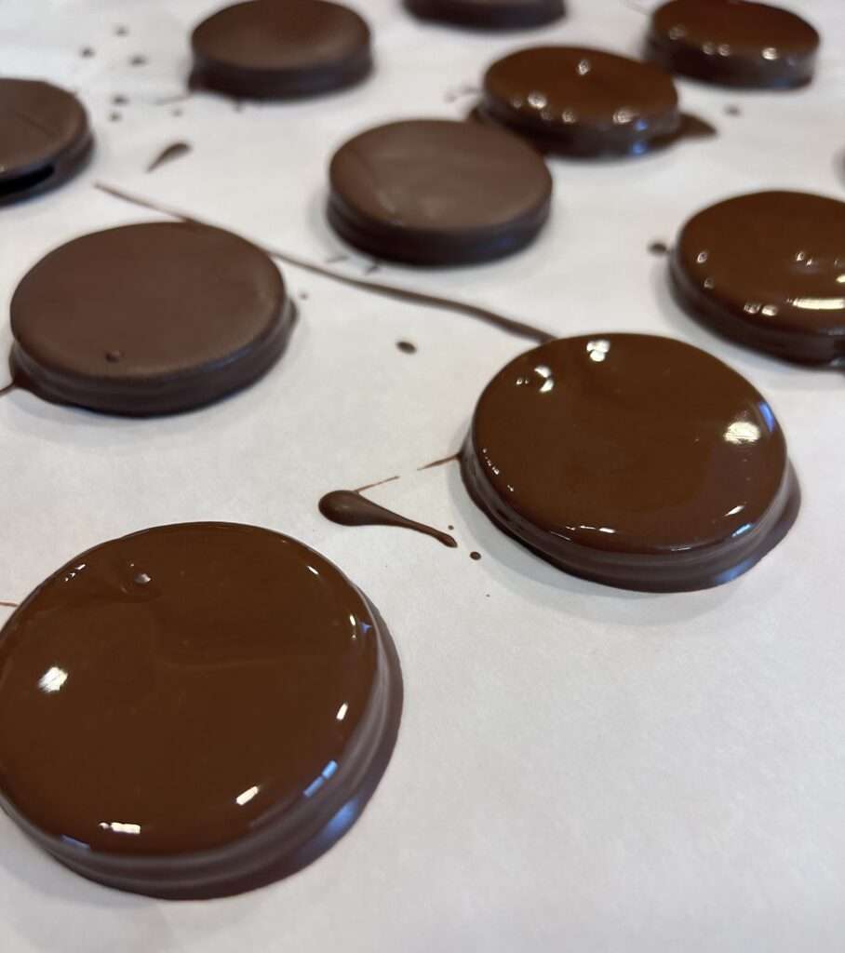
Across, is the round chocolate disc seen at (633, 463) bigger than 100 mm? no
